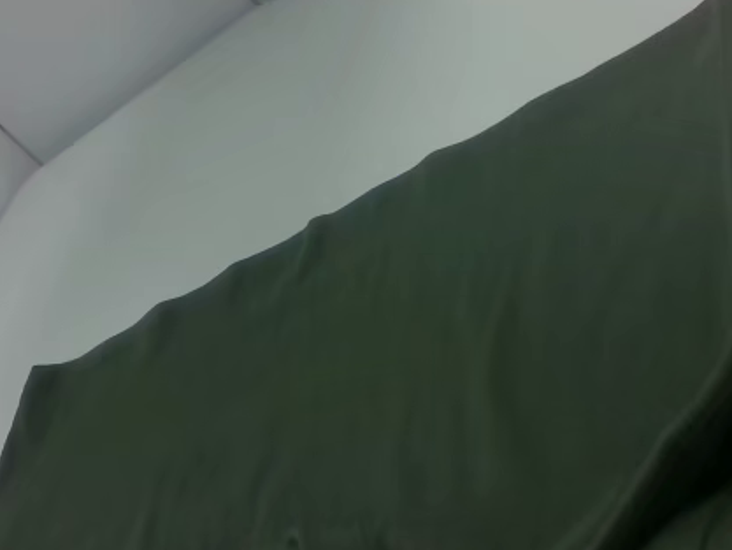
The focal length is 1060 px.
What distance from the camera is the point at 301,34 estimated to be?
0.890m

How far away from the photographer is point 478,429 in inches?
15.57

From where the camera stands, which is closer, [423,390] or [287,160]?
[423,390]

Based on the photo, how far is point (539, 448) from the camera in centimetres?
36.6

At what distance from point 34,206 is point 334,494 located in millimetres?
817

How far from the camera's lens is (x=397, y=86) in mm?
676

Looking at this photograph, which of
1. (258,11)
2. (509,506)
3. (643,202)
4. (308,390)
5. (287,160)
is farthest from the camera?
(258,11)

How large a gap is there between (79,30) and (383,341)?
762 millimetres

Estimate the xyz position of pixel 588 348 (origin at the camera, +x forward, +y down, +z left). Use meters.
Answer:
(0.386, 0.027, -0.080)

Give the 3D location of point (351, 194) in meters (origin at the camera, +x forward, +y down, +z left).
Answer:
(0.612, -0.046, 0.008)

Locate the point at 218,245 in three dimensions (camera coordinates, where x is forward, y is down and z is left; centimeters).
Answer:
(70.1, -2.0, 9.8)

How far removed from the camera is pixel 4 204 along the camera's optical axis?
1218 mm

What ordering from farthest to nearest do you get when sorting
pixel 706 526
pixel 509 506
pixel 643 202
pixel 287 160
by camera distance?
pixel 287 160
pixel 643 202
pixel 509 506
pixel 706 526

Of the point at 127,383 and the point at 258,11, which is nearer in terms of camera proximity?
the point at 127,383

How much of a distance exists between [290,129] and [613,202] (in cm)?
36.0

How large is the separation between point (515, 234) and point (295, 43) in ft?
1.533

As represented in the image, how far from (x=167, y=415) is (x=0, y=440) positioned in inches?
8.77

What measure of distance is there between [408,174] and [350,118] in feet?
0.414

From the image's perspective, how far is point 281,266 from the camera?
23.98 inches

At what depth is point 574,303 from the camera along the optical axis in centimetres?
40.9

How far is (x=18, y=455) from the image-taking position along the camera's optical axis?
68.5 cm

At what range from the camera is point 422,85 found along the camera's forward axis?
2.131ft

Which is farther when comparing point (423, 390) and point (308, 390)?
point (308, 390)
